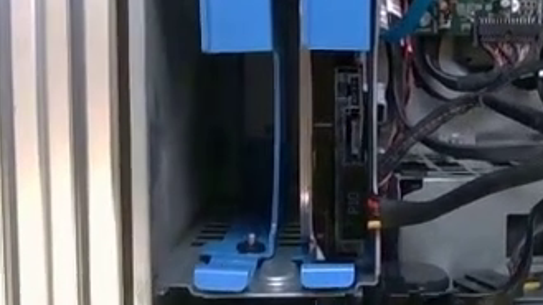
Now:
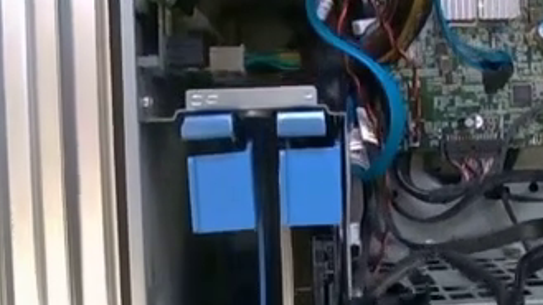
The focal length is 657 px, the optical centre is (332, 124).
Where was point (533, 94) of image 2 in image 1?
out of view
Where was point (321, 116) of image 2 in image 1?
out of view
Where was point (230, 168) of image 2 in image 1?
out of view
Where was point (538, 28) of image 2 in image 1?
out of view
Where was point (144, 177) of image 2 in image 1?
out of view
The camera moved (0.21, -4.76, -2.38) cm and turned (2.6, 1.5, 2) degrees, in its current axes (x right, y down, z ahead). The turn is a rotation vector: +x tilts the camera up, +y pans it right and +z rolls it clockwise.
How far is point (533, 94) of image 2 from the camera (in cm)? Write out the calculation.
In image 1: out of view, so can't triangulate
Estimated depth: about 36.5 cm
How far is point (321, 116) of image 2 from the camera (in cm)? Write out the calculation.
In image 1: out of view, so can't triangulate
Estimated depth: about 22.0 cm
